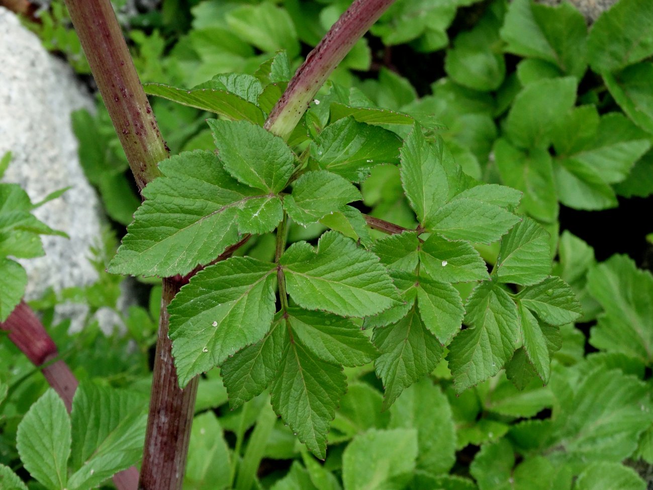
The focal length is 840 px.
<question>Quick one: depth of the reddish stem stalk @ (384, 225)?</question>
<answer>roughly 488 millimetres</answer>
